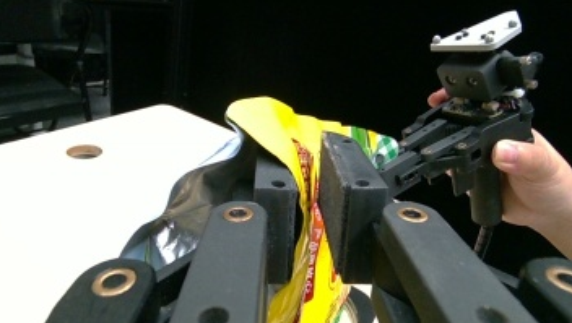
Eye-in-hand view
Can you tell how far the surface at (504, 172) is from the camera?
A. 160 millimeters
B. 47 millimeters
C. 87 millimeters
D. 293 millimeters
D
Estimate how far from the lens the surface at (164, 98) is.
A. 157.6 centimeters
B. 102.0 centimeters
A
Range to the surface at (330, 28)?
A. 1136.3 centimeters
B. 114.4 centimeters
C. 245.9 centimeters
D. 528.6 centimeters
B
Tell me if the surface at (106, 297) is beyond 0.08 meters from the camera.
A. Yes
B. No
B
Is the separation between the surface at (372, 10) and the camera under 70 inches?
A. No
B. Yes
B
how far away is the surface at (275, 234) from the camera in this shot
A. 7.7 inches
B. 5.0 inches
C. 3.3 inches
C
